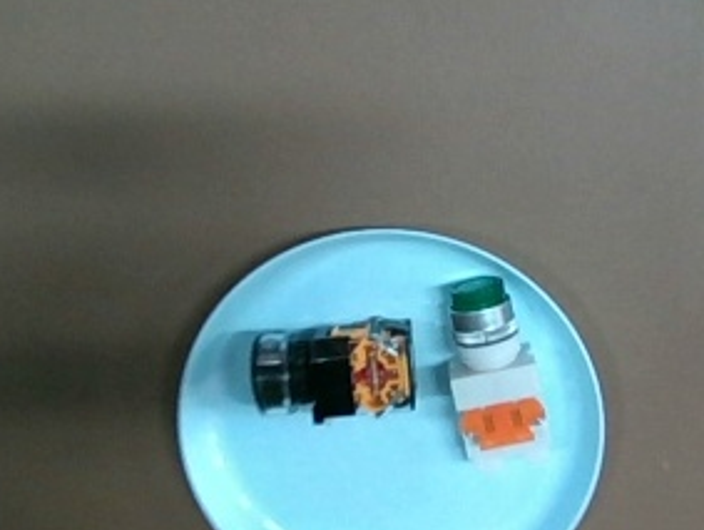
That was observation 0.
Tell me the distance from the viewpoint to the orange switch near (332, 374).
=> 396 millimeters
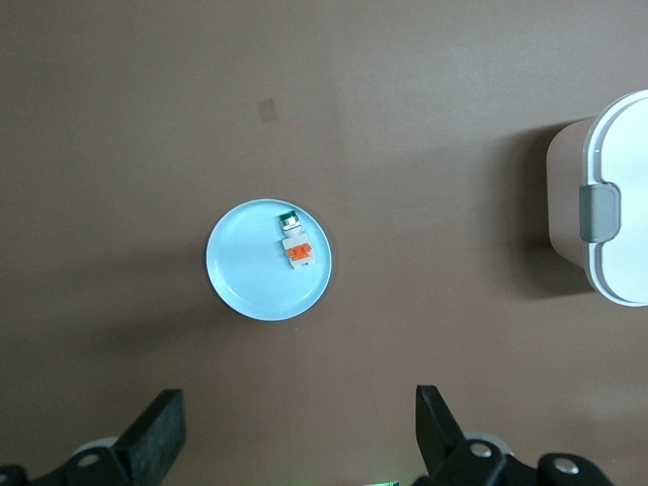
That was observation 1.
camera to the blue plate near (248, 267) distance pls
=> 590 millimeters
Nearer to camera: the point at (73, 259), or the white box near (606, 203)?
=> The white box near (606, 203)
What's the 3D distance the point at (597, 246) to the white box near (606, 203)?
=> 50 millimeters
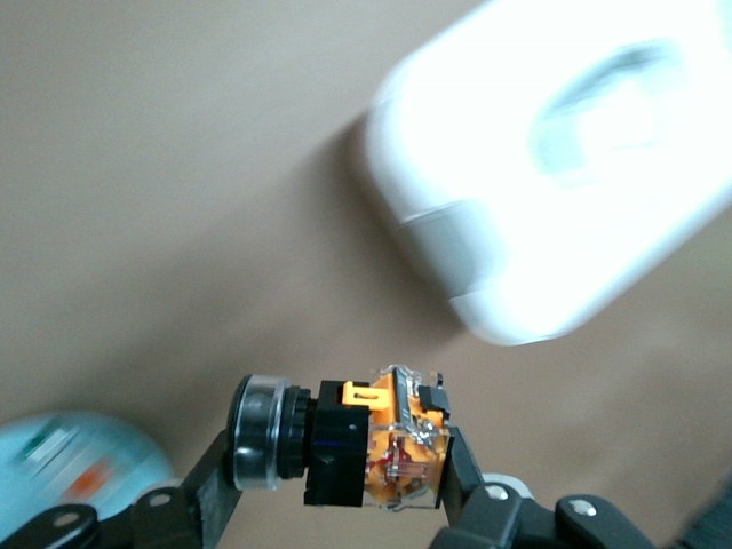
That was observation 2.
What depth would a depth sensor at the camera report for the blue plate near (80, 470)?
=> 378 millimeters
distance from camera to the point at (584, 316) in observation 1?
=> 610 millimeters
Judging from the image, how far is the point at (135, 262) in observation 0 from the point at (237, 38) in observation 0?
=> 105 millimeters
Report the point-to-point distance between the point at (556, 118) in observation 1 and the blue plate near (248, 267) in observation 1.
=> 490 millimeters
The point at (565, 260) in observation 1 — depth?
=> 590 millimeters
